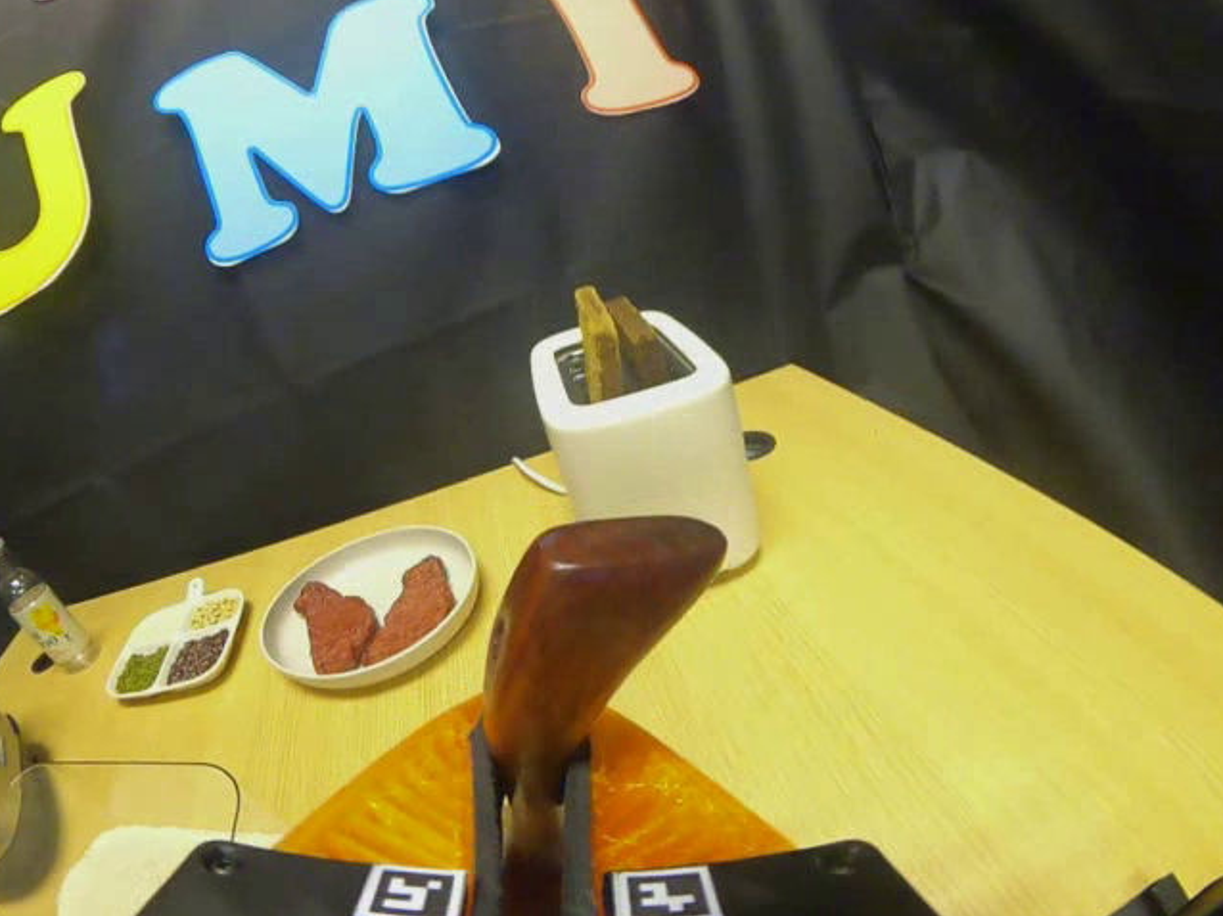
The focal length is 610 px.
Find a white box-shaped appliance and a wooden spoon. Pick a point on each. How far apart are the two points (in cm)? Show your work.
White box-shaped appliance: pixel (652, 460), depth: about 34.4 cm
Wooden spoon: pixel (610, 579), depth: about 8.1 cm
Gap across the image: about 5.8 cm
Depth gap = 34.4 - 8.1 = 26.3 cm
Total distance = sqrt(gap across the image^2 + depth gap^2) = sqrt(5.8^2 + 26.3^2) = 26.9 cm
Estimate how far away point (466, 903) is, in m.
0.061
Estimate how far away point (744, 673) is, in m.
0.306
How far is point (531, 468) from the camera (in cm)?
67.9
